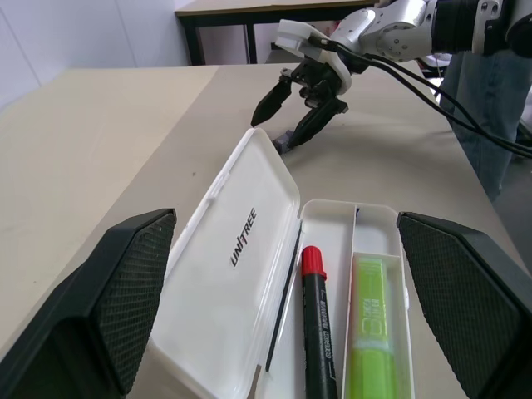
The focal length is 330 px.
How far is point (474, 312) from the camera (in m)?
0.067
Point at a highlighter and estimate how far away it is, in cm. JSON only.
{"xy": [379, 323], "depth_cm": 22.3}
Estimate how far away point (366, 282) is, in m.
0.252
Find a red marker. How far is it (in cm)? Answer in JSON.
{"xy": [318, 332], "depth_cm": 21.3}
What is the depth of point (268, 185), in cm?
27.4
